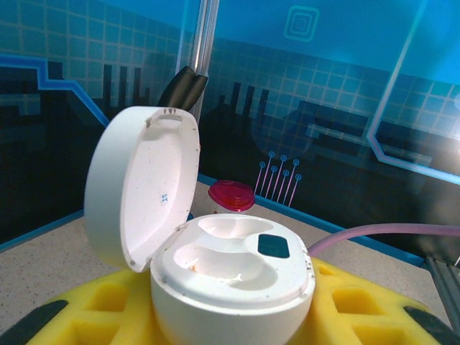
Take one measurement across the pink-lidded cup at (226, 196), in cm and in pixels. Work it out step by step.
Actual size ≈ 9.2 cm
Edge pixels: (210, 196), (254, 197)
Apparent size = √((254 − 210)² + (197 − 196)²) = 44 px
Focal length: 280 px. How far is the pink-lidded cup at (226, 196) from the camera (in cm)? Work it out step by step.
Depth = focal length × actual size ÷ apparent size = 280 × 9.2 ÷ 44 = 58.5 cm
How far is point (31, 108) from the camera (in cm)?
45.0
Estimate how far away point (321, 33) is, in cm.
67.8
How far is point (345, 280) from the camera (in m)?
0.073
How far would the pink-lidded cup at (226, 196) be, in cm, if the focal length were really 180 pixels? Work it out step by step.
Depth = focal length × actual size ÷ apparent size = 180 × 9.2 ÷ 44 = 37.6 cm
